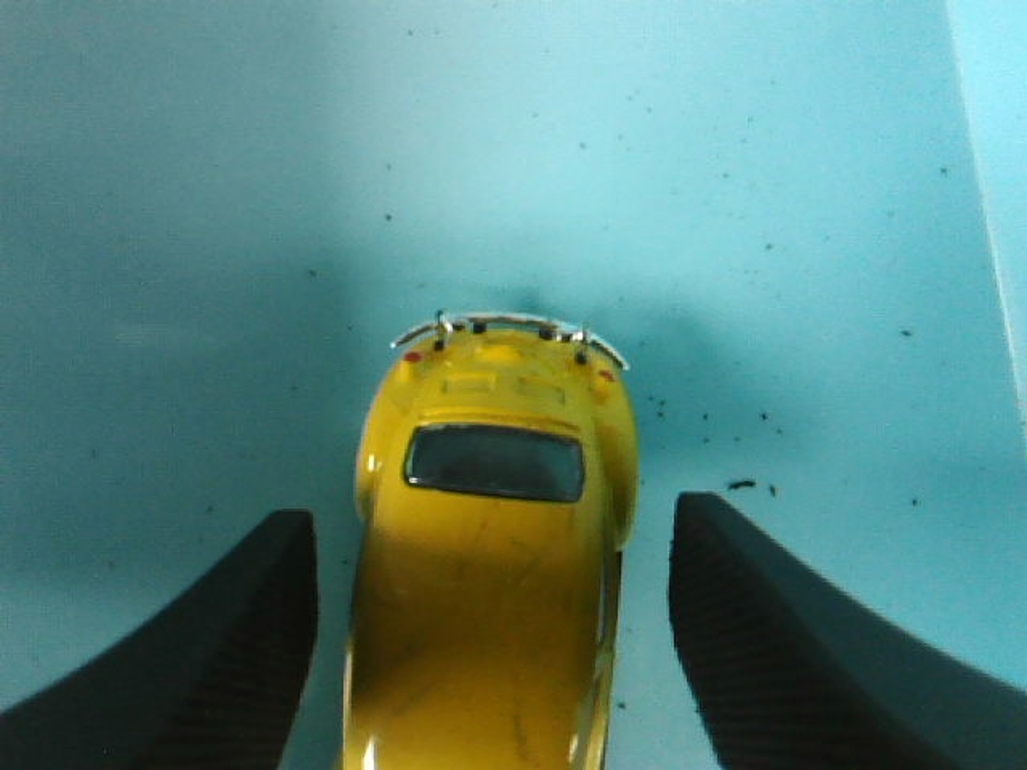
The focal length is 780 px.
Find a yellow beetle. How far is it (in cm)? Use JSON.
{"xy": [498, 457], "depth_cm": 10.9}
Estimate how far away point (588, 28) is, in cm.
15.3
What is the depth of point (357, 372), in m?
0.152
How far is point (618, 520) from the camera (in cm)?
11.8
